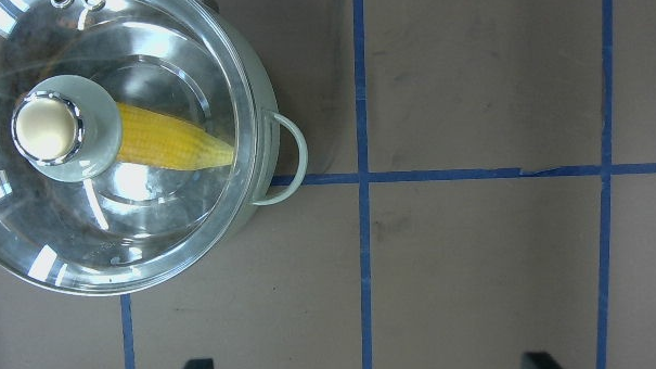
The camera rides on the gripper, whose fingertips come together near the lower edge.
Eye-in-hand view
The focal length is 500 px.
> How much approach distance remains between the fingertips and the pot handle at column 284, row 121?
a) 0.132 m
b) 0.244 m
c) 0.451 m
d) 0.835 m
b
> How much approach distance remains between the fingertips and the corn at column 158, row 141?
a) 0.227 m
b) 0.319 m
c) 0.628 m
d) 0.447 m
a
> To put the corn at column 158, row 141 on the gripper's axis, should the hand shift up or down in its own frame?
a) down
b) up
b
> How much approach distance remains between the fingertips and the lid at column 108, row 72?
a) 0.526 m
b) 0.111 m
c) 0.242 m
c
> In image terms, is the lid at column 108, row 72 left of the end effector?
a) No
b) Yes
b
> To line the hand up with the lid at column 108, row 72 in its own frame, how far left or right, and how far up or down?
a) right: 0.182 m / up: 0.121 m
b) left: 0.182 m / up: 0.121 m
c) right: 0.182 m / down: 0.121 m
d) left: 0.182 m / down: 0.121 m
b
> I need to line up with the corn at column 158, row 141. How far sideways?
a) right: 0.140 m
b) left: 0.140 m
b
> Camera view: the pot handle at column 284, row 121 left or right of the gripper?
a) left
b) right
a
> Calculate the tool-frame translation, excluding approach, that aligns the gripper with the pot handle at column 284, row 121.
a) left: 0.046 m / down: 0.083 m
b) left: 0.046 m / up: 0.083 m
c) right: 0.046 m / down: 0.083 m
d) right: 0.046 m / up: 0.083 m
b
